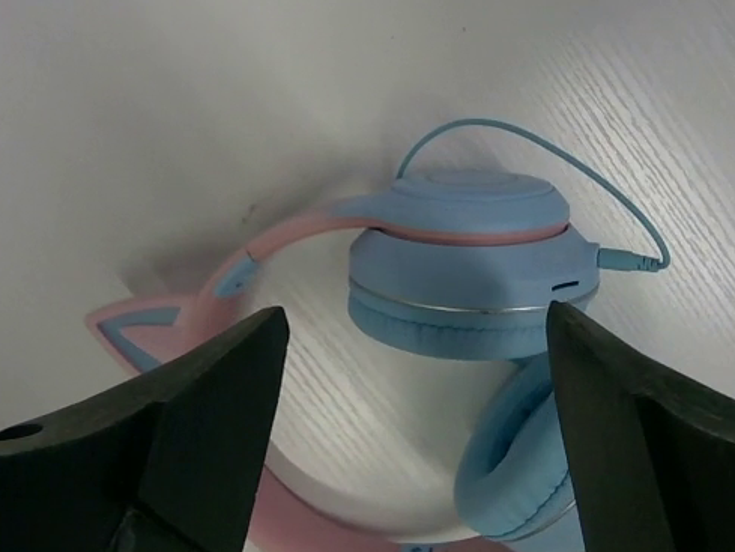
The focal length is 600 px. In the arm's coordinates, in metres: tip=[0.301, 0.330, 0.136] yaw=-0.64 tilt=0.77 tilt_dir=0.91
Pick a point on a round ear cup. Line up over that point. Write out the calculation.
Round ear cup: at (513, 483)
Where the gripper would land: (419, 292)
Gap right in the image ≈ 0.030 m
Gap up in the image ≈ -0.067 m
Image right, in the arm's axes = (cos(yaw), sin(yaw)) = (cos(-0.64), sin(-0.64)) = (0.802, -0.597)
Image up, in the arm's axes = (-sin(yaw), cos(yaw)) = (0.597, 0.802)
Move = gap right × image right + gap up × image up = 0.030 × (0.802, -0.597) + (-0.067) × (0.597, 0.802) = (-0.016, -0.072) m
Target = tip + move = (0.301, 0.330) + (-0.016, -0.072) = (0.285, 0.258) m
Distance to move = √((-0.016)² + (-0.072)²) = 0.074 m
Lined up already (within 0.02 m)? 0.074 ≥ 0.02, so no
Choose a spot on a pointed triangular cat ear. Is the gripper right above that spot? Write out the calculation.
Pointed triangular cat ear: at (139, 331)
Where the gripper would land: (419, 292)
Gap right in the image ≈ -0.113 m
Gap up in the image ≈ -0.024 m
Image right, in the arm's axes = (cos(yaw), sin(yaw)) = (cos(-0.64), sin(-0.64)) = (0.802, -0.597)
Image up, in the arm's axes = (-sin(yaw), cos(yaw)) = (0.597, 0.802)
Move = gap right × image right + gap up × image up = -0.113 × (0.802, -0.597) + (-0.024) × (0.597, 0.802) = (-0.105, 0.048) m
Target = tip + move = (0.301, 0.330) + (-0.105, 0.048) = (0.196, 0.378) m
Distance to move = √((-0.105)² + 0.048²) = 0.115 m
Lined up (within 0.02 m)? 0.115 ≥ 0.02, so no
